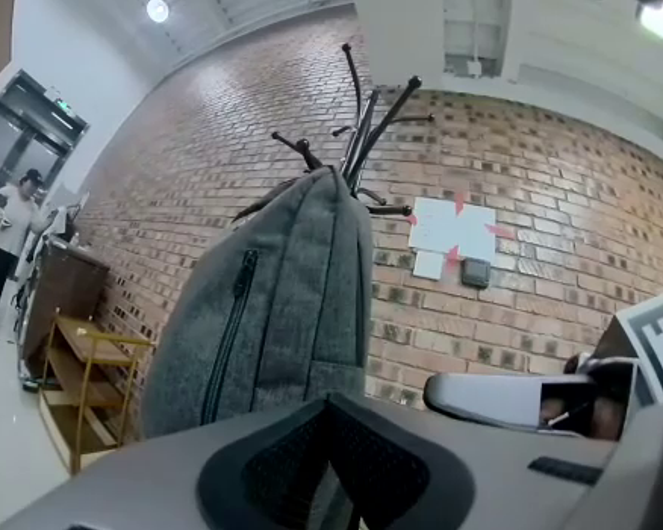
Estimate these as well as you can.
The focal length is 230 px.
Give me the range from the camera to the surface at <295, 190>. 224 millimeters.
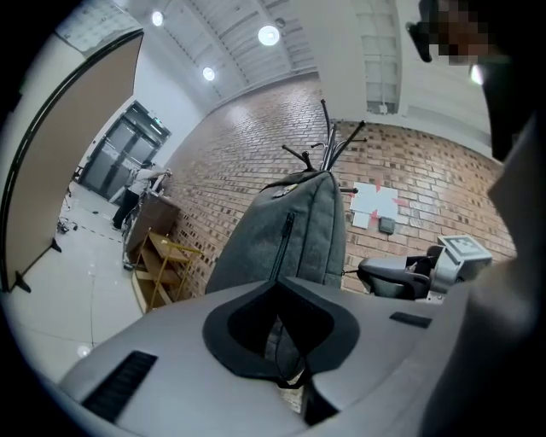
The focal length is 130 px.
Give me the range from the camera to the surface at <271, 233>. 218 millimeters.
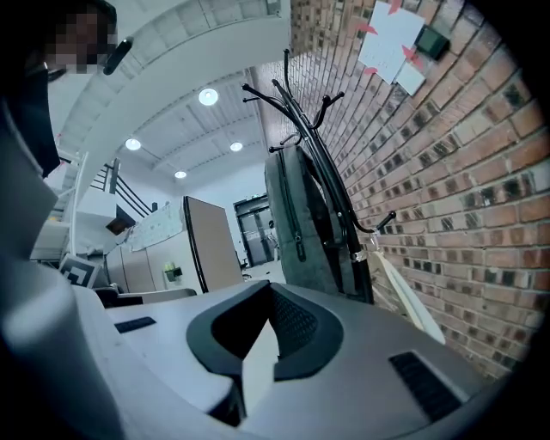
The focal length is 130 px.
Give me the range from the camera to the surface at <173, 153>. 4551 millimeters.
